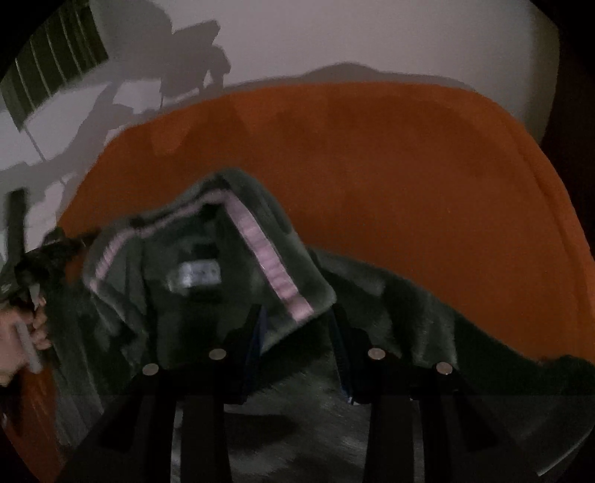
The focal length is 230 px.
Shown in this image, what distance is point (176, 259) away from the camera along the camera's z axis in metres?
0.152

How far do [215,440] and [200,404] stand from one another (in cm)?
1.3

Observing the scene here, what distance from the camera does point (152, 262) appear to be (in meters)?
0.154

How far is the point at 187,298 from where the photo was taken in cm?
14.3

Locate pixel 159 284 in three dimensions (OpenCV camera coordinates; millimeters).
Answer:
(-103, 24, 148)

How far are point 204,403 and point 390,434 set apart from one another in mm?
50

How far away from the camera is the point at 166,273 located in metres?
0.150

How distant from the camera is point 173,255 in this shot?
0.503 ft

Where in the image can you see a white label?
(197, 277)

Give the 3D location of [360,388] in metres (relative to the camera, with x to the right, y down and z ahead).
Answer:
(0.020, 0.043, 0.062)

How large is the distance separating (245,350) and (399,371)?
53mm

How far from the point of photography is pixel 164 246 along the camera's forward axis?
15.7 cm

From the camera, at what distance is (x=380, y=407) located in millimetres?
49

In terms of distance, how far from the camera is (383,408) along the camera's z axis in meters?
0.049

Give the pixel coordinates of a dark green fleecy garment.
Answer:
(409,320)
